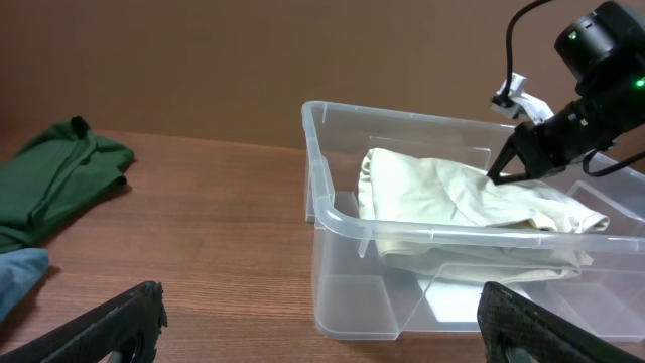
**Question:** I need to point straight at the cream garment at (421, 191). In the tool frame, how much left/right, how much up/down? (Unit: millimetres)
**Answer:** right: 112 / down: 102

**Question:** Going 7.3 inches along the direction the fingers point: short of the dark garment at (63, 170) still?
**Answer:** yep

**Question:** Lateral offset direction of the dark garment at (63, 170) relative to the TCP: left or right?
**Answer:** left

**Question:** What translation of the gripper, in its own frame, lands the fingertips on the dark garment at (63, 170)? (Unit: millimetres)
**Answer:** left: 299 / down: 80 / forward: 269

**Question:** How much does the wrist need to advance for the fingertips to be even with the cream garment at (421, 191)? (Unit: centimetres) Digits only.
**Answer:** 26.3

